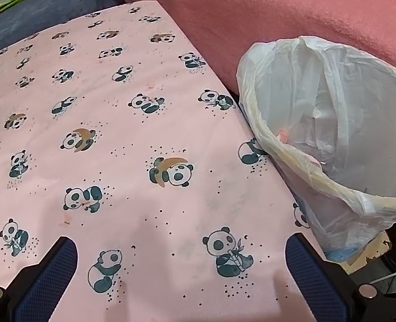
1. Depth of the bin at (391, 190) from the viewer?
~28.8cm
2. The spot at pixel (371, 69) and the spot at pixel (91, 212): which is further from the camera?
the spot at pixel (371, 69)
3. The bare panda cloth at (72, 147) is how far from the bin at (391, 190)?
~39.0cm
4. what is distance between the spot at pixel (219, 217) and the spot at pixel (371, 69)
~29.3cm
